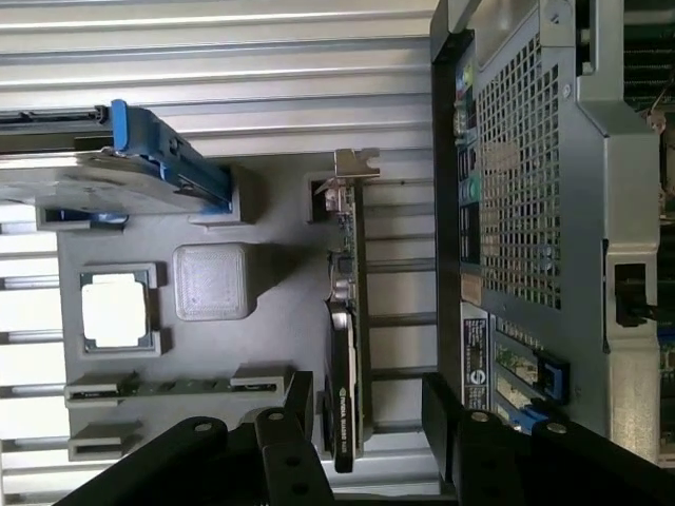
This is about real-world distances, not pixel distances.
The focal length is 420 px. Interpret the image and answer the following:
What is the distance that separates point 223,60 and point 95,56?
9.3 cm

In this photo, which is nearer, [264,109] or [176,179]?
[176,179]

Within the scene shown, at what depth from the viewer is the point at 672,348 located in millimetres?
279

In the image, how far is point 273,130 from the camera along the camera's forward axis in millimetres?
300

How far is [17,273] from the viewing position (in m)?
0.299

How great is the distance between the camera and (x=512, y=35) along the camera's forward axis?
0.190 metres

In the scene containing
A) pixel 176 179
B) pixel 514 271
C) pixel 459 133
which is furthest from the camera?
pixel 459 133

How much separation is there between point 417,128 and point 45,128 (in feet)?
0.748

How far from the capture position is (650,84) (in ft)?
0.896

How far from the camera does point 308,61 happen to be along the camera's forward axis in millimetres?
298

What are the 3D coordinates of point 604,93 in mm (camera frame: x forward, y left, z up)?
(141, -92, 57)

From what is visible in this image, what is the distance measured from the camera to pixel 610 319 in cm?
12.9

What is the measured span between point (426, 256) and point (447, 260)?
2.2 cm

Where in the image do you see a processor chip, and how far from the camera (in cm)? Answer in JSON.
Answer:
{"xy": [113, 308], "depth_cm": 27.7}

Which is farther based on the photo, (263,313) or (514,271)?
(263,313)

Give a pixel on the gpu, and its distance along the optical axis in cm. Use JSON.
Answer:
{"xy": [347, 317], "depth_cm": 22.3}

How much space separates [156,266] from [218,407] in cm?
10.9

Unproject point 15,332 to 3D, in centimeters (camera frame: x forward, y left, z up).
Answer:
(30.0, 23.5, -5.5)

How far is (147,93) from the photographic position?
29.9 cm
